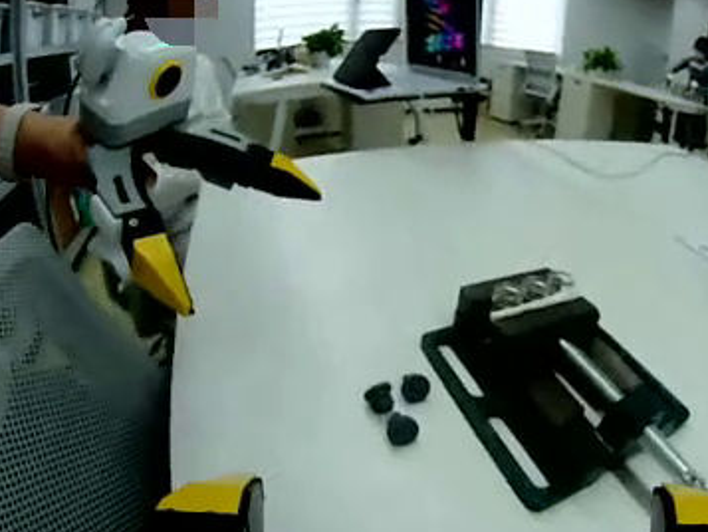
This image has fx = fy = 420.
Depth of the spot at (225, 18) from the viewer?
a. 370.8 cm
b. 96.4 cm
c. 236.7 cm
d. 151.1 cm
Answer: a
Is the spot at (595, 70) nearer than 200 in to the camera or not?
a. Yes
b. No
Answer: a
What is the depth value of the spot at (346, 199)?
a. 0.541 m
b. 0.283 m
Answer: a
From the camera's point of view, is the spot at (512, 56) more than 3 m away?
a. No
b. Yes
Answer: b
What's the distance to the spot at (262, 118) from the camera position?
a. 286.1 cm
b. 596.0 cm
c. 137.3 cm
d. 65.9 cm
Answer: a
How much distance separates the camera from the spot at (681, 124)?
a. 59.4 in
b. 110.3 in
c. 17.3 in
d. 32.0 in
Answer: b
